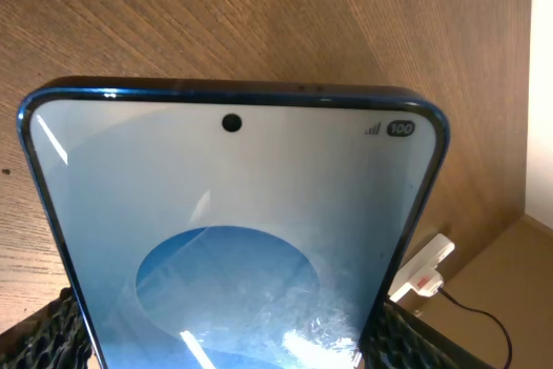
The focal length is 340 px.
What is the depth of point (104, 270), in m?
0.08
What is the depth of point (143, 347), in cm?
9.0
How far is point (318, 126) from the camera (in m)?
0.06
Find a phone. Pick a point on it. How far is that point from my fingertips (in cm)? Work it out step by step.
Where the fingertips would meet: at (231, 310), depth ≈ 9.5 cm
Phone: at (232, 190), depth ≈ 6.8 cm
Forward = object depth - fingertip depth = 6.8 - 9.5 = -2.7 cm
Right of the fingertips ≈ 0.0 cm
Down from the fingertips ≈ -3.4 cm
Total distance = √(forward² + right² + down²) = √((-2.7)² + 0.0² + (-3.4)²) = 4.3 cm
